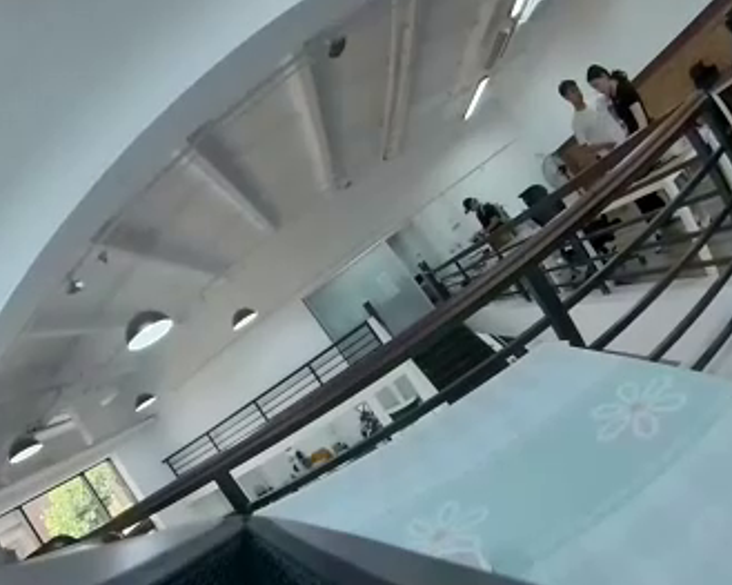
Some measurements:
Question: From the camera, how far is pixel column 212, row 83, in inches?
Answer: 45.4 inches

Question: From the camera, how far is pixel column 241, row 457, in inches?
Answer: 41.8 inches

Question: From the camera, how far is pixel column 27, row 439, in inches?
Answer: 102.5 inches

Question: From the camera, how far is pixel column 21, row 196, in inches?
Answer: 41.7 inches

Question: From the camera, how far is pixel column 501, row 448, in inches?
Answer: 24.7 inches

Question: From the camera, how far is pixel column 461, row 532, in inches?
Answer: 18.1 inches

